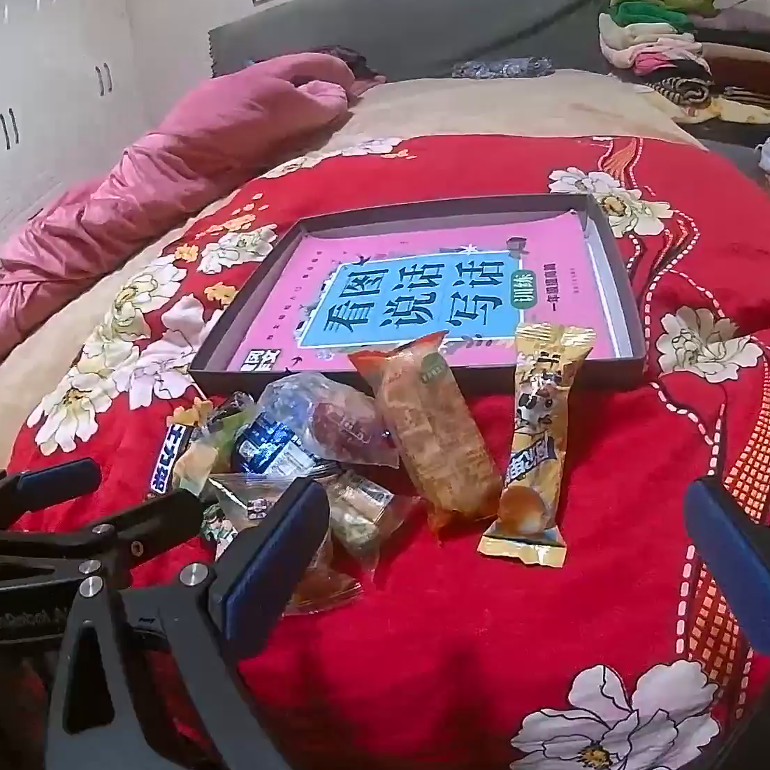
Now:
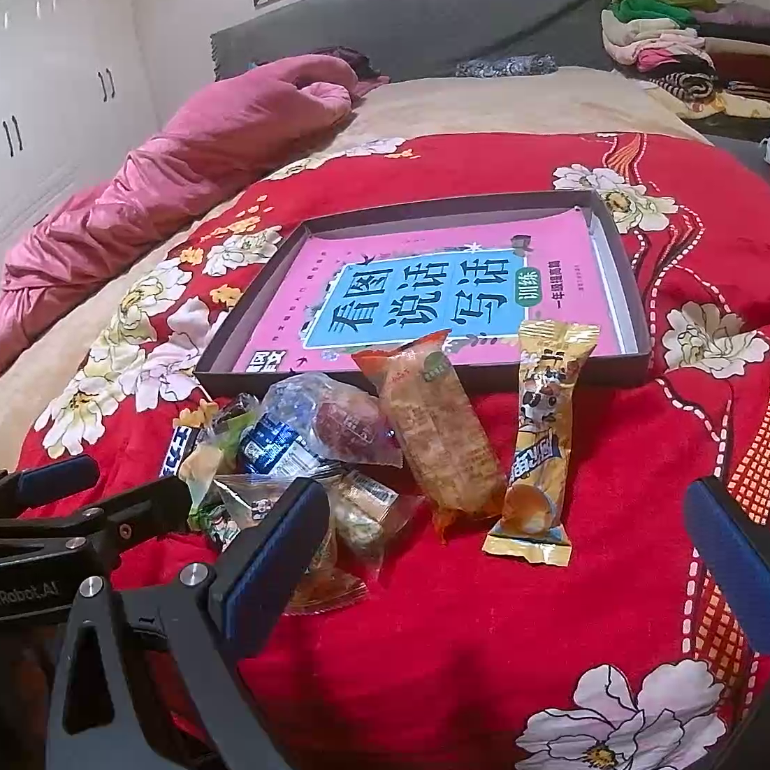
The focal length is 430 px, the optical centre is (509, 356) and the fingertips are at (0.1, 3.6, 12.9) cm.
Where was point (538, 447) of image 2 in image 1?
[534, 449]
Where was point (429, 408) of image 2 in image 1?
[426, 409]
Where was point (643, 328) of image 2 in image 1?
[637, 332]
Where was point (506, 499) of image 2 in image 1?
[501, 501]
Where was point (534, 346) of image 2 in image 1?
[531, 349]
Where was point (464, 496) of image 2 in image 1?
[459, 497]
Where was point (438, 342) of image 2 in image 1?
[435, 343]
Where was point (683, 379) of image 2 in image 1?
[677, 383]
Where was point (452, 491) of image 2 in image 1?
[448, 492]
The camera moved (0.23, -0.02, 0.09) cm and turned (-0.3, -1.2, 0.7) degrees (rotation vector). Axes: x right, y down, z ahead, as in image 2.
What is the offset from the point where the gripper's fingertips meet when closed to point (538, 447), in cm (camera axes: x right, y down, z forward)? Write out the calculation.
In image 1: (534, 449)
Lens distortion: small
With the camera's turn undone = (534, 449) rotated by (0.3, 1.2, -0.7) degrees = (544, 446)
Shift in x = 544 - 538 = 6 px, too small to triangulate
Depth ≈ 18.8 cm
Right of the camera = (x - centre x) × depth / focal length = (538 - 509) × 18.8 / 430 = 1.3 cm
Down from the camera = (y - centre y) × depth / focal length = (447 - 356) × 18.8 / 430 = 4.0 cm
Offset = (right, down, depth) - fingertips = (1.3, 4.0, 18.8) - (0.1, 3.6, 12.9) = (1.2, 0.4, 5.9) cm
Between the fingers? no
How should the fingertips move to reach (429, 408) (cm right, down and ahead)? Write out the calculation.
In image 1: (426, 409)
Lens distortion: small
With the camera's turn undone = (426, 409) rotated by (0.3, 1.2, -0.7) degrees = (436, 407)
Shift in x = 436 - 429 = 7 px, too small to triangulate
Depth ≈ 19.8 cm
Right of the camera = (x - centre x) × depth / focal length = (429 - 509) × 19.8 / 430 = -3.7 cm
Down from the camera = (y - centre y) × depth / focal length = (408 - 356) × 19.8 / 430 = 2.4 cm
Offset = (right, down, depth) - fingertips = (-3.7, 2.4, 19.8) - (0.1, 3.6, 12.9) = (-3.8, -1.2, 6.9) cm
Between the fingers? no
